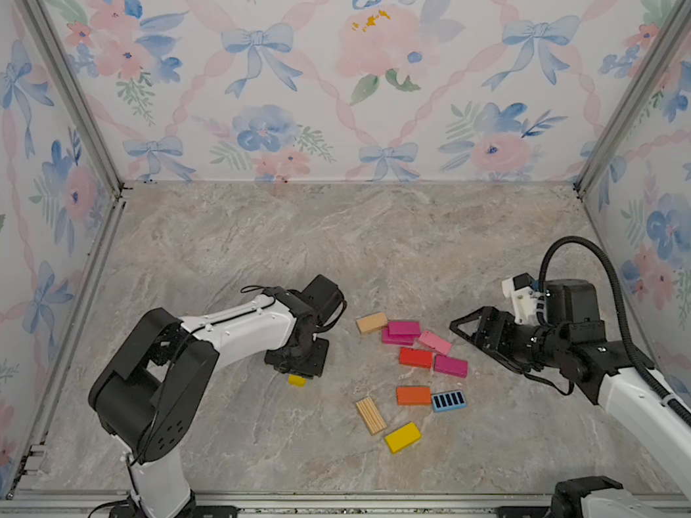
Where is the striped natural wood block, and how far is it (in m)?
(372, 418), 0.861 m
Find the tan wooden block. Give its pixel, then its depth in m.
(369, 323), 0.986 m
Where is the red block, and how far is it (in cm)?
(411, 356), 94.6 cm
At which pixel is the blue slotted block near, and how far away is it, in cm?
(454, 400), 88.3 cm
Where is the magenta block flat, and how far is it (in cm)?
(444, 363), 93.5 cm
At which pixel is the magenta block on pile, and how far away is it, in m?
(405, 332), 0.963 m
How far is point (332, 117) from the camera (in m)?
1.12
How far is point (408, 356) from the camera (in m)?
0.95
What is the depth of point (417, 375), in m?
0.92
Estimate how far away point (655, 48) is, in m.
0.97
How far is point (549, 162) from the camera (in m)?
1.23
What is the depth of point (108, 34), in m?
0.96
